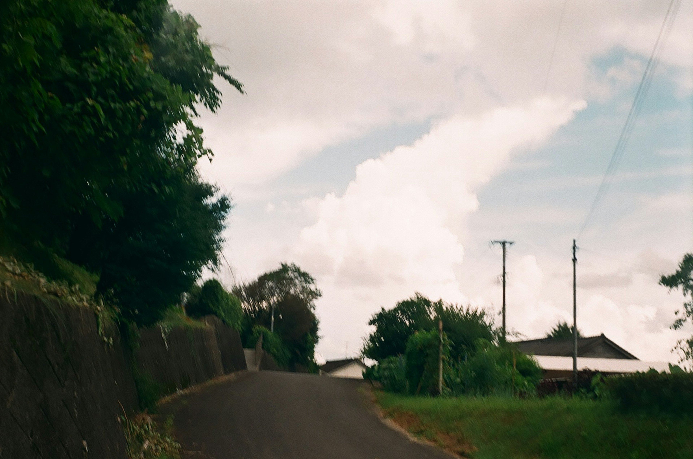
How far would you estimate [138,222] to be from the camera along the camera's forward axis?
15.2 meters

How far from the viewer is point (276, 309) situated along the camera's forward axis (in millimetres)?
71312

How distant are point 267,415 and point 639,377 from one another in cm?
988

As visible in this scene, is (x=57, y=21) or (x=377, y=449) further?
(x=377, y=449)

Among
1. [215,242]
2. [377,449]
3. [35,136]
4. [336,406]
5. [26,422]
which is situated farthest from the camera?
[336,406]

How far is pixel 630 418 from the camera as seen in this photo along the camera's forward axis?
41.5ft

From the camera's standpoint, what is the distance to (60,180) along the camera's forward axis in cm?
955

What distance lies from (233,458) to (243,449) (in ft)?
3.09

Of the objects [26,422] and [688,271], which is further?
[688,271]

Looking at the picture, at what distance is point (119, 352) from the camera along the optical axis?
15.0 m

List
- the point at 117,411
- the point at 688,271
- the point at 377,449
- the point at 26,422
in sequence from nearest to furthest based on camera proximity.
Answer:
1. the point at 26,422
2. the point at 117,411
3. the point at 377,449
4. the point at 688,271

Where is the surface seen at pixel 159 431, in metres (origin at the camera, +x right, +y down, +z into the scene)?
(-4.16, 4.50, 14.25)

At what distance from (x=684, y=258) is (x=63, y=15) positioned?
2795 cm

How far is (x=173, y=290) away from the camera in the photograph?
16.3 metres

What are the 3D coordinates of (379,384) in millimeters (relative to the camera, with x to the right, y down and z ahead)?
(1717, 8108, 33344)

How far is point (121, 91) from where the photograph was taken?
32.4ft

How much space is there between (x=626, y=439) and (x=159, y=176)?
10.8 metres

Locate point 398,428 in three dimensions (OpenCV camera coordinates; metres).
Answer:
(1.48, 5.65, 18.14)

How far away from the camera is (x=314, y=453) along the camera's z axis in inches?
517

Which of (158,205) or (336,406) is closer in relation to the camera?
(158,205)

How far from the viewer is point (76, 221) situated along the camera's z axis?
14.6 metres

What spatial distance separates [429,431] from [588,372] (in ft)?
55.1

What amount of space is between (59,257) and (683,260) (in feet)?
85.0
